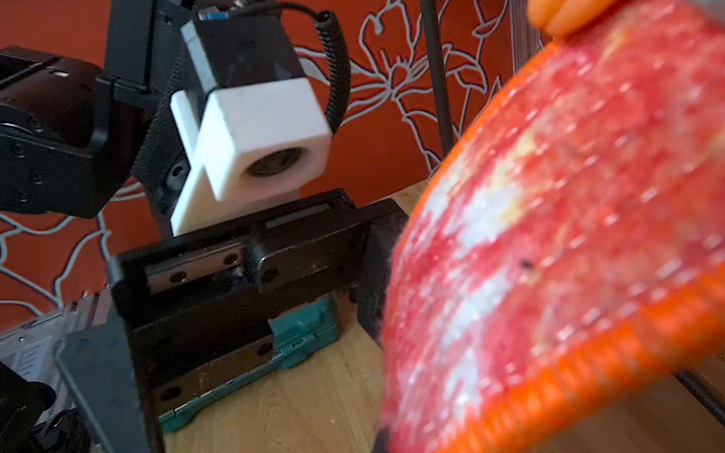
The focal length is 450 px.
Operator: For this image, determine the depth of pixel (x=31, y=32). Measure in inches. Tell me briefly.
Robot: Roughly 21.7 inches from the viewpoint.
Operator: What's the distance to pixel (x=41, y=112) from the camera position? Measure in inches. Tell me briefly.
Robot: Looks like 8.9 inches.
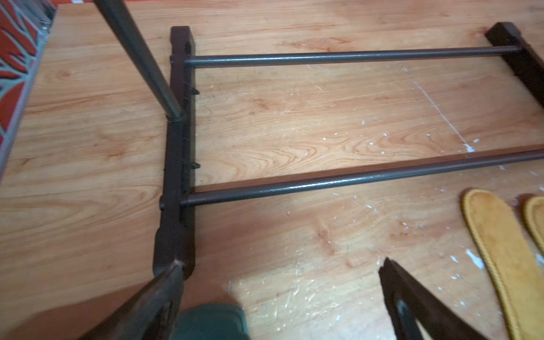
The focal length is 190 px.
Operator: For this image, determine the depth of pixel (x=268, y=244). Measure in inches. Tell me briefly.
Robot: Roughly 7.7 inches from the viewpoint.
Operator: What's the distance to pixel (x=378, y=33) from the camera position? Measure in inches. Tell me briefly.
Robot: Looks like 13.9 inches.
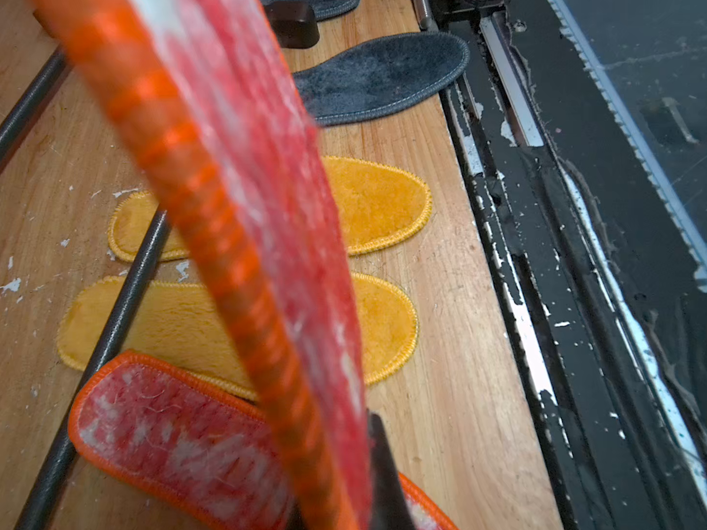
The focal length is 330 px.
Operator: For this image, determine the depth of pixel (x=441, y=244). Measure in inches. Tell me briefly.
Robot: Roughly 8.9 inches from the viewpoint.
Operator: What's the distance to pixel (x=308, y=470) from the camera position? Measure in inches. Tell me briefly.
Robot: Looks like 2.4 inches.
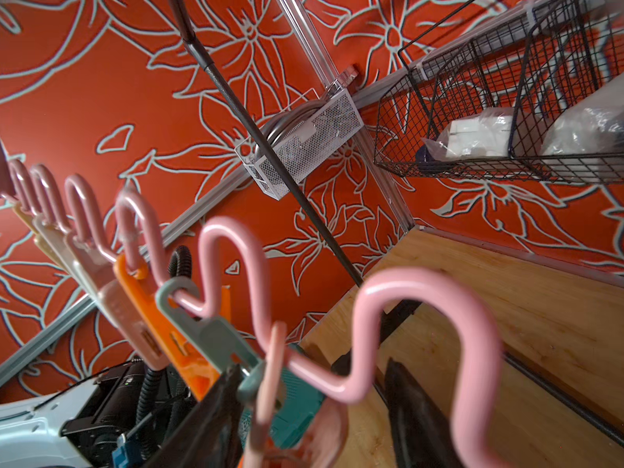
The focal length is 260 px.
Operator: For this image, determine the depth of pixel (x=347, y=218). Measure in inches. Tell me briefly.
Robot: Roughly 30.9 inches from the viewpoint.
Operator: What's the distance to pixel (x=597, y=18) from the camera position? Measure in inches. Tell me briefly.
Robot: Looks like 10.5 inches.
